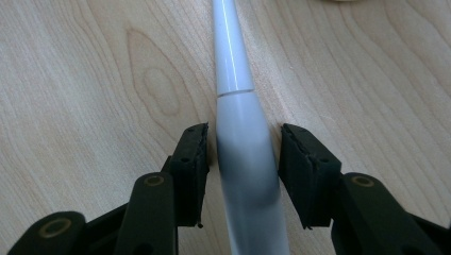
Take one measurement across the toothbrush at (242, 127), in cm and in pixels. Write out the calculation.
Real span: about 1.8 cm
Endpoints: (217, 132), (265, 124)
Apparent span = sqrt((265 - 217)^2 + (132 - 124)^2) = 49 px
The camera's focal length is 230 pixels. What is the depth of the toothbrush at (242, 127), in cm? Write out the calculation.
Depth = focal length * real span / apparent span = 230 * 1.8 / 49 = 8.4 cm
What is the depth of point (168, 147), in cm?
11.0
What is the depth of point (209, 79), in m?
0.11
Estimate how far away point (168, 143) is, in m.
0.11
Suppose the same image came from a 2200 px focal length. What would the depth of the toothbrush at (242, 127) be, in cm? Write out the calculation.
Depth = focal length * real span / apparent span = 2200 * 1.8 / 49 = 80.8 cm
